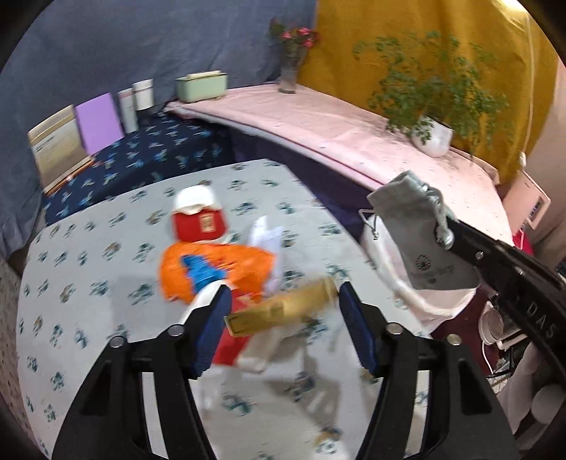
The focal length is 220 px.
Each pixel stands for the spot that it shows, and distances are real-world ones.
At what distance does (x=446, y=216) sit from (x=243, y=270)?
20.8 cm

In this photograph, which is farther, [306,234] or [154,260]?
[306,234]

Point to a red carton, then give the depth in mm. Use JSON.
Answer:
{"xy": [200, 221], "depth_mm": 278}

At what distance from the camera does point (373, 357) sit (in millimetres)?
65

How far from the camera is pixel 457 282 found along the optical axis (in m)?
0.11

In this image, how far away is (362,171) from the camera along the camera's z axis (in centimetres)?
46.0

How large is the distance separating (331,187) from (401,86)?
0.45 metres

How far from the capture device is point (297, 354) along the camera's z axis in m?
0.22

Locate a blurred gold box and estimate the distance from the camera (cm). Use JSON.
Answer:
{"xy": [283, 310], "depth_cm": 10.4}

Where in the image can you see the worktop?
(88, 255)

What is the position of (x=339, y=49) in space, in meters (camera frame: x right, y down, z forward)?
(0.279, -0.903, 0.787)

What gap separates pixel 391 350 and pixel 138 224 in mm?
395

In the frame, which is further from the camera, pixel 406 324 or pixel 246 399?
pixel 406 324

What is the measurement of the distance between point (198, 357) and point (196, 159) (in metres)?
0.75

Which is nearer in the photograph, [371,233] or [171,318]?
[171,318]

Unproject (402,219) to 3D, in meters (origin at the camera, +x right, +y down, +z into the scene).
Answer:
(0.085, -0.007, 0.140)

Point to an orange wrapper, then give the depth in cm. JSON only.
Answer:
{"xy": [244, 262], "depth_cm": 24.8}

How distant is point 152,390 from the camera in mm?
160

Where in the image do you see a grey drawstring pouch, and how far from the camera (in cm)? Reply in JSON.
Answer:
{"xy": [421, 230], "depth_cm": 12.8}

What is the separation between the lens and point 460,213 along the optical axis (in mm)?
405

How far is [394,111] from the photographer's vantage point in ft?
1.92

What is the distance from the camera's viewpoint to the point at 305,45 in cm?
77.7
